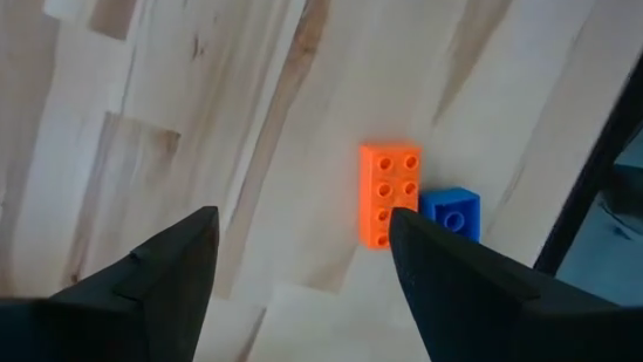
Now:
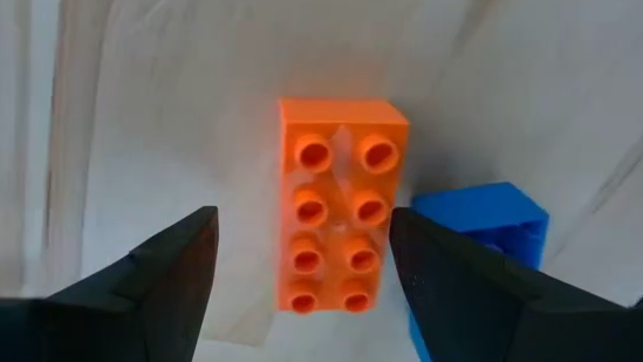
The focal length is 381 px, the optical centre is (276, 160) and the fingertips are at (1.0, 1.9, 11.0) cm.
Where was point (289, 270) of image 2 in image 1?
[376, 221]
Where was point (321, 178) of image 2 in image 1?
[387, 176]
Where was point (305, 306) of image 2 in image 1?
[383, 242]
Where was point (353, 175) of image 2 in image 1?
[401, 172]
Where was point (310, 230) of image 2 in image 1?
[384, 200]
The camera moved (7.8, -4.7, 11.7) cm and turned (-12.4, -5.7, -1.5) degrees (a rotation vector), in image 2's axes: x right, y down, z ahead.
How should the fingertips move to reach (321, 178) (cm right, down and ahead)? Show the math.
Same point in image 1: (387, 176)
Lens distortion: small
Without the rotation = (387, 176) rotated by (12.4, 5.7, 1.5) degrees = (432, 95)
Disparity in x = 432 - 321 = 111 px
Pixels from centre = 432 - 276 = 156 px
Depth = (focal length × move right - pixels from centre × move ahead) / disparity = (381 × 7.8 - 156 × 11.7) / 111 = (2971.8 - 1825.2) / 111 = 1146.6 / 111 = 10.3 cm
Right of the camera = (x - centre x) × depth / focal length = (321 - 276) × 10.3 / 381 = 1.2 cm
Down from the camera = (y - centre y) × depth / focal length = (178 - 160) × 10.3 / 381 = 0.5 cm
Offset = (right, down, depth) - fingertips = (1.2, 0.5, 10.3) - (1.0, 1.9, 11.0) = (0.2, -1.4, -0.7) cm
Is that point where the fingertips would close? maybe
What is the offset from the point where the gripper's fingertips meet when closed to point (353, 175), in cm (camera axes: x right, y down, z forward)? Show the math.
Same point in image 1: (401, 172)
Lens distortion: small
Without the rotation = (401, 172) rotated by (12.4, 5.7, 1.5) degrees = (448, 92)
Disparity in x = 448 - 353 = 95 px
Pixels from centre = 448 - 276 = 172 px
Depth = (focal length × move right - pixels from centre × move ahead) / disparity = (381 × 7.8 - 172 × 11.7) / 95 = (2971.8 - 2012.4) / 95 = 959.4 / 95 = 10.1 cm
Right of the camera = (x - centre x) × depth / focal length = (353 - 276) × 10.1 / 381 = 2.0 cm
Down from the camera = (y - centre y) × depth / focal length = (175 - 160) × 10.1 / 381 = 0.4 cm
Offset = (right, down, depth) - fingertips = (2.0, 0.4, 10.1) - (1.0, 1.9, 11.0) = (1.0, -1.5, -0.9) cm
Is that point where the fingertips would close? maybe
